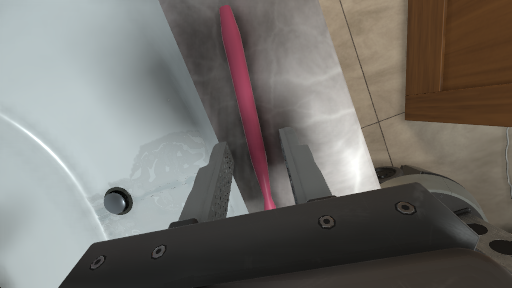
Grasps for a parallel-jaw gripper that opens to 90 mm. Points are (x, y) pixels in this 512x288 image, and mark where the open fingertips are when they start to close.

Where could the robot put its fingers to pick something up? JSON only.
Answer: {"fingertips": [[227, 104], [265, 95]]}

